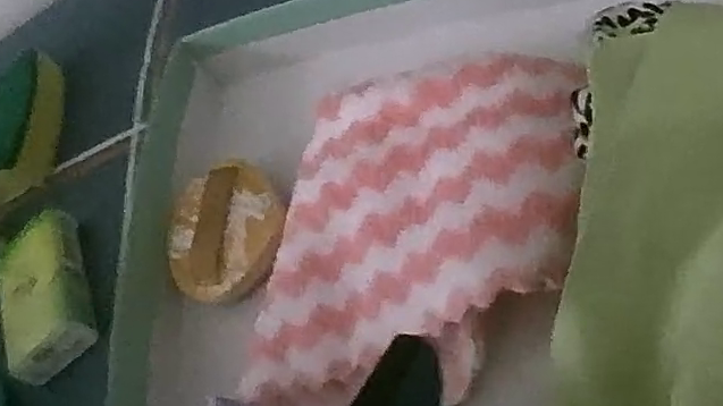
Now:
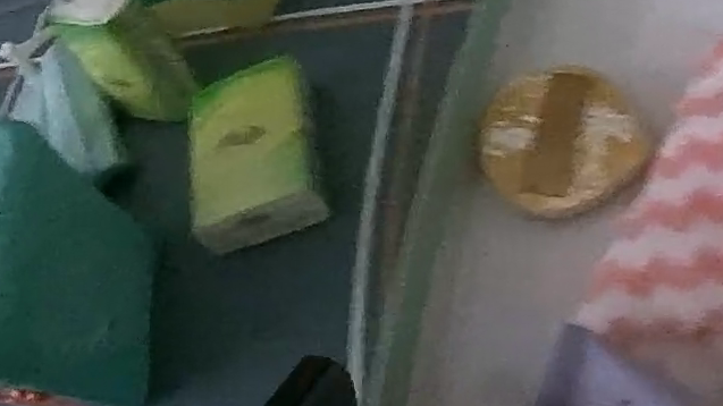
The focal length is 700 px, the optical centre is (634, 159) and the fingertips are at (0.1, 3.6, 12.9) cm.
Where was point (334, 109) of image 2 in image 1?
[95, 241]
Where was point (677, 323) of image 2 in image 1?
[308, 380]
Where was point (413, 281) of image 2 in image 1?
[127, 383]
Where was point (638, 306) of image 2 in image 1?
[277, 371]
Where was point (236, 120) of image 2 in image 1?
[20, 274]
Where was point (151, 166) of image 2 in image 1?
out of view
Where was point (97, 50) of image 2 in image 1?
out of view
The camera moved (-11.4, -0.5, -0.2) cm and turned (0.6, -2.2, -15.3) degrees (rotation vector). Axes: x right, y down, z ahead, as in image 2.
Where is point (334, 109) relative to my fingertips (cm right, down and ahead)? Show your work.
In image 1: (95, 241)
Lens distortion: too large to triangulate
Depth ≈ 24.8 cm
Right of the camera ≈ -11.4 cm
Down from the camera ≈ -1.9 cm
From the fingertips = (right, down, depth) − fingertips = (-11.4, -1.9, 24.8) − (0.1, 3.6, 12.9) = (-11.5, -5.5, 11.9) cm
Between the fingers? no
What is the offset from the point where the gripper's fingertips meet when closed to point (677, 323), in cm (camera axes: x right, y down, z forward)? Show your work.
In image 1: (308, 380)
Lens distortion: too large to triangulate
Depth ≈ 18.9 cm
Right of the camera = (x − centre x) × depth / focal length = (677 − 634) × 18.9 / 700 = 1.2 cm
Down from the camera = (y − centre y) × depth / focal length = (323 − 159) × 18.9 / 700 = 4.4 cm
From the fingertips = (right, down, depth) − fingertips = (1.2, 4.4, 18.9) − (0.1, 3.6, 12.9) = (1.1, 0.8, 6.0) cm
Between the fingers? no
